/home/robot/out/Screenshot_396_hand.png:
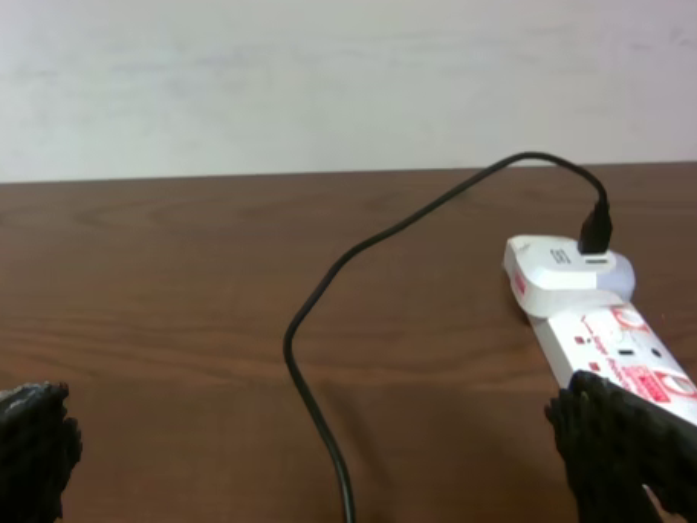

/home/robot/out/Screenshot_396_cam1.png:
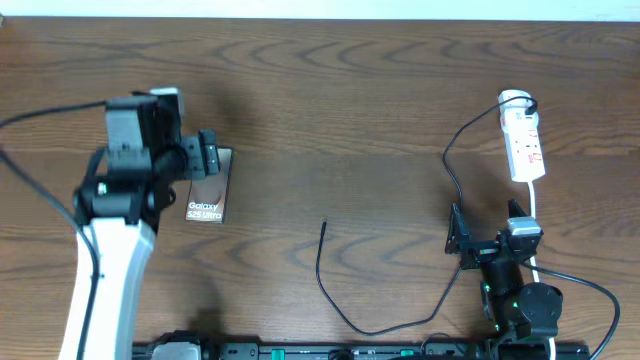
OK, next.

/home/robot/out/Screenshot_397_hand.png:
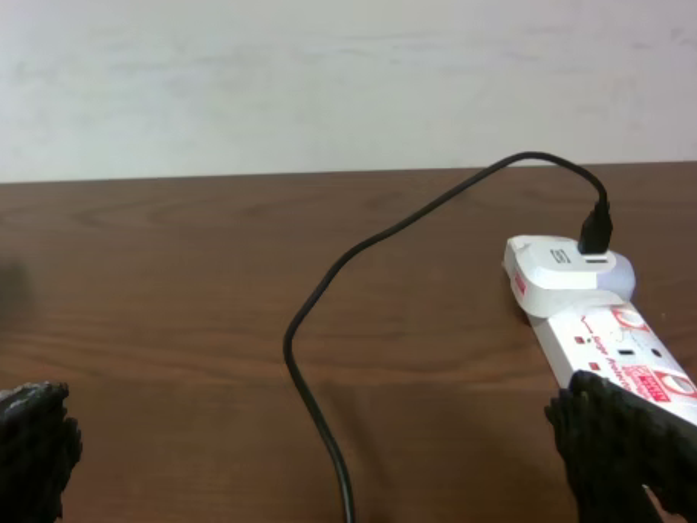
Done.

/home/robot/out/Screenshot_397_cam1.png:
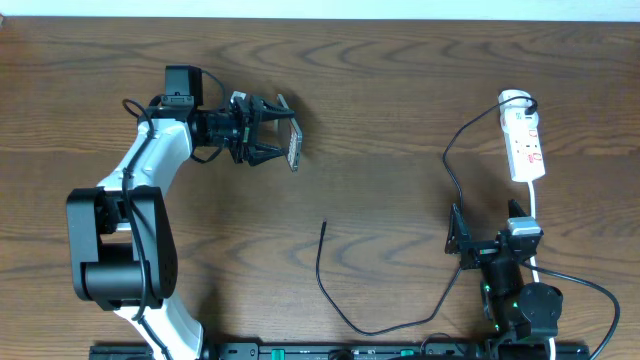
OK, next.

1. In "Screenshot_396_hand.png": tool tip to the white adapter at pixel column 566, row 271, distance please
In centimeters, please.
27.4 centimetres
